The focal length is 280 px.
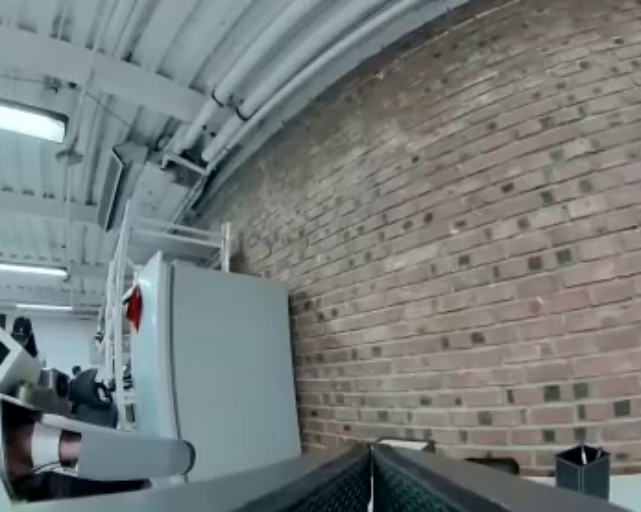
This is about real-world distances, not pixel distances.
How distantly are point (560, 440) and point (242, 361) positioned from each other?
1.053 m

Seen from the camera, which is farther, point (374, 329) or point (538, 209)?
point (374, 329)

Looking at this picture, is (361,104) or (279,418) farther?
(361,104)

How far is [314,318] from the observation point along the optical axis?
3.871 ft

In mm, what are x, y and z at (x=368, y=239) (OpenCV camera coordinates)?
(180, -65, 1055)

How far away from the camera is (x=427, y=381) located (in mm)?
762

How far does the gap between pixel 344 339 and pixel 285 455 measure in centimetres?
53.6

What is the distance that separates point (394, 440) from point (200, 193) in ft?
7.332

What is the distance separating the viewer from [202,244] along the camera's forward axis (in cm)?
171.9

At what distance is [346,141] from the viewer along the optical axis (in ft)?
4.174

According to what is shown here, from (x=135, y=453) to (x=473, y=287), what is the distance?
82.1 centimetres

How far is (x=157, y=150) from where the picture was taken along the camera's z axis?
2147 millimetres

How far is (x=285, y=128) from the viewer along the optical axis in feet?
5.614

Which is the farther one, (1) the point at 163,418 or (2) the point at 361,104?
(2) the point at 361,104

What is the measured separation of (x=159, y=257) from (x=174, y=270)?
0.065 meters

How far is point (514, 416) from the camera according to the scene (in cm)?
55.1

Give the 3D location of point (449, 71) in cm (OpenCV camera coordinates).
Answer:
(46.9, -74.8, 95.3)

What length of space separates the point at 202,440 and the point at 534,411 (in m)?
1.019

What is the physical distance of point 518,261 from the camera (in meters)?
0.654

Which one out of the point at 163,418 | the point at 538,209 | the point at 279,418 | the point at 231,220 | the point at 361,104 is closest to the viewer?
the point at 538,209

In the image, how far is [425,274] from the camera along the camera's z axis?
2.796ft

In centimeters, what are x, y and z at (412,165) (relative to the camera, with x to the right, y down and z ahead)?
(32.6, -33.9, 98.0)

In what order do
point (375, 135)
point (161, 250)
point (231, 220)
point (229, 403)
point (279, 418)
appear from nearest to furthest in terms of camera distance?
point (229, 403)
point (279, 418)
point (375, 135)
point (161, 250)
point (231, 220)
